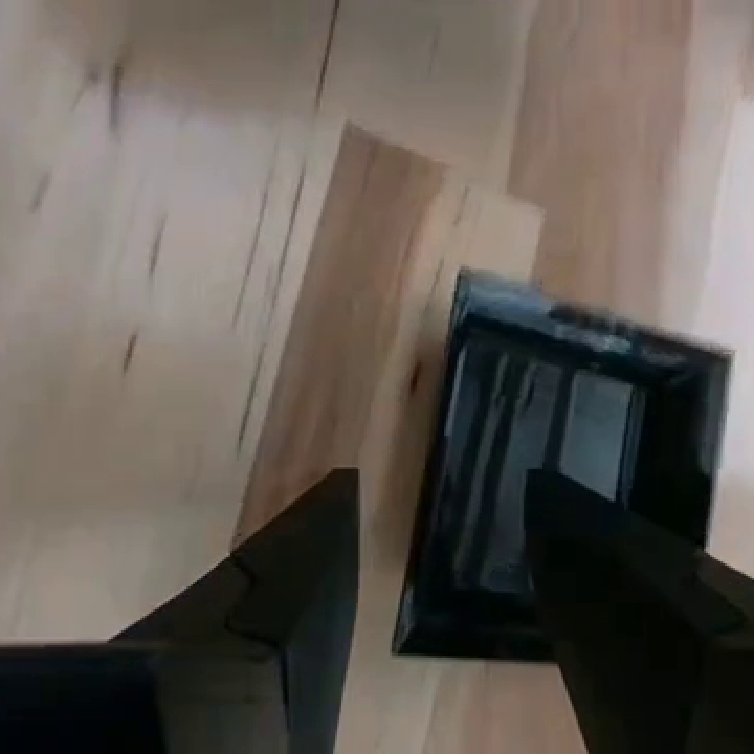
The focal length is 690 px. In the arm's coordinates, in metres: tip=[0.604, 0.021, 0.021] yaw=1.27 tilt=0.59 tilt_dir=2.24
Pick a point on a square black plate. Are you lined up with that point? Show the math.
Square black plate: at (581, 396)
Where the gripper would land: (410, 490)
Gap right in the image ≈ 0.036 m
Gap up in the image ≈ 0.018 m
Image right, in the arm's axes = (cos(yaw), sin(yaw)) = (cos(1.27), sin(1.27)) = (0.296, 0.955)
Image up, in the arm's axes = (-sin(yaw), cos(yaw)) = (-0.955, 0.296)
Move = gap right × image right + gap up × image up = 0.036 × (0.296, 0.955) + 0.018 × (-0.955, 0.296) = (-0.007, 0.040) m
New position = tip + move = (0.604, 0.021) + (-0.007, 0.040) = (0.597, 0.061) m
Length of the move = √((-0.007)² + 0.040²) = 0.041 m
Lined up (within 0.02 m)? 0.041 ≥ 0.02, so no
